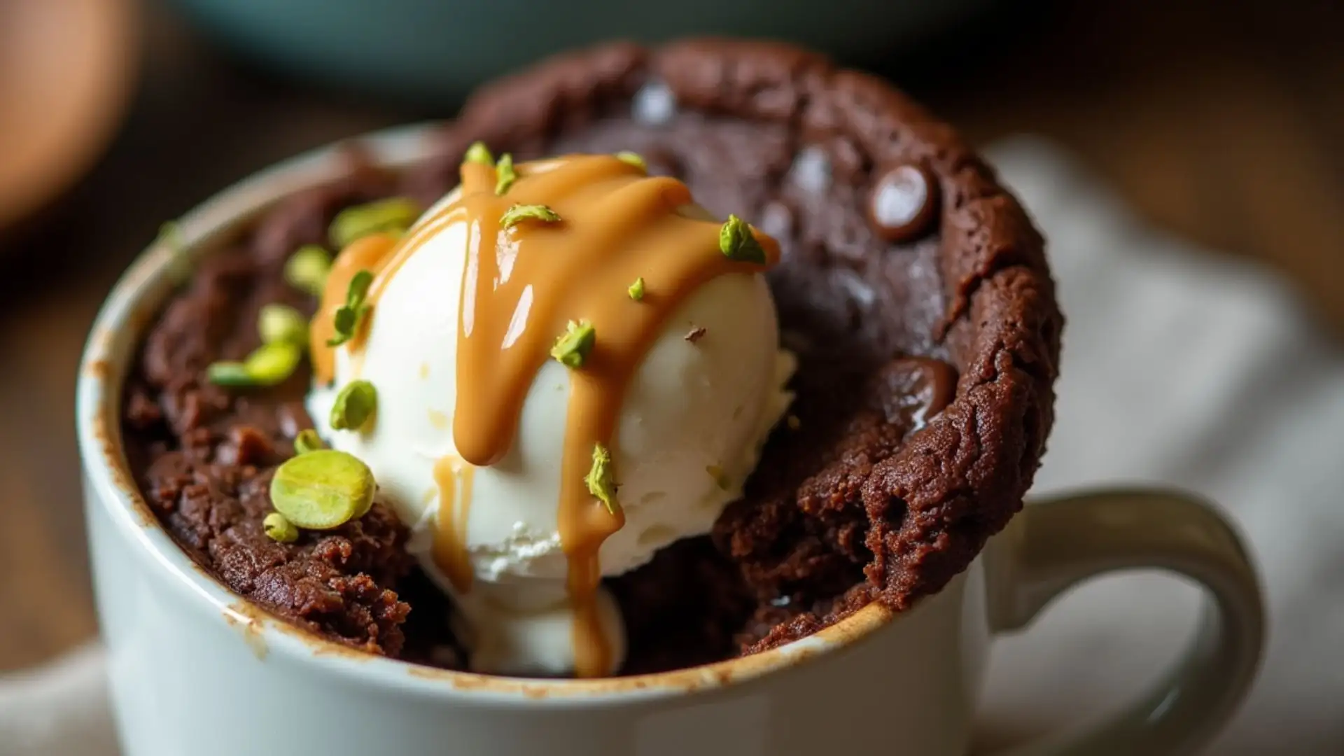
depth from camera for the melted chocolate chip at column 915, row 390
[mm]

243 millimetres.

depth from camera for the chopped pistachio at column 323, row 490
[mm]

236 millimetres.

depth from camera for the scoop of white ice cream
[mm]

234 millimetres.

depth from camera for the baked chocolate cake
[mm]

260 millimetres.

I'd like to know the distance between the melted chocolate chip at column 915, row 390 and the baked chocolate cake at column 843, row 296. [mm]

21 millimetres.

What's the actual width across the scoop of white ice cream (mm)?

53 millimetres.

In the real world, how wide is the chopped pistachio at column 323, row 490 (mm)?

11 millimetres.

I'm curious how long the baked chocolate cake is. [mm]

105 millimetres.

